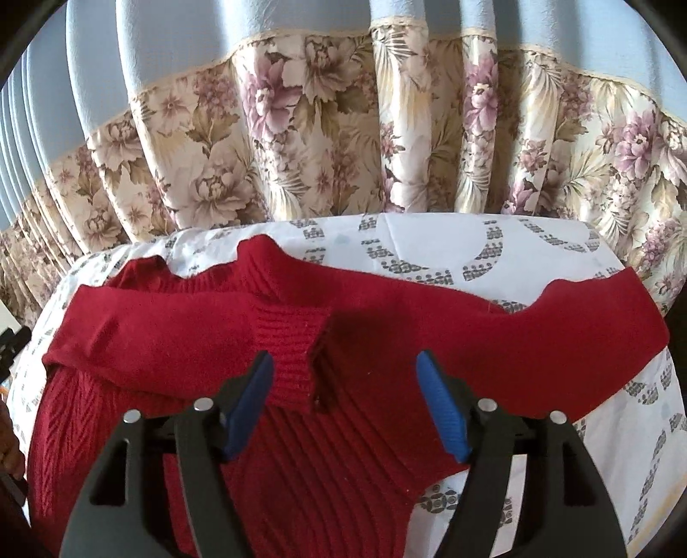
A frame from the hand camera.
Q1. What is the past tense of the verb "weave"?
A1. Wove

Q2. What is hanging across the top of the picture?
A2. It is a curtain.

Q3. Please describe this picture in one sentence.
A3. A red knitted garment with one sleeve folded across it lies on a white patterned cloth in front of a blue and floral curtain, with gripper fingers reaching in from the bottom.

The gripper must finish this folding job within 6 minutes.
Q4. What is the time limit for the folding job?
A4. The time limit is 6 minutes.

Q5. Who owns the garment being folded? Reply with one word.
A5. Unknown

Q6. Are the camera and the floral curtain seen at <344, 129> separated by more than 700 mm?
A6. No.

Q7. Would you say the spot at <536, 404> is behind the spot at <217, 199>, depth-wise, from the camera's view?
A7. No.

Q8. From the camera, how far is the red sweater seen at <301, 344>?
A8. 161 mm.

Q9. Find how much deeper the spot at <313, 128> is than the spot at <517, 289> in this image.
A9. 134 mm.

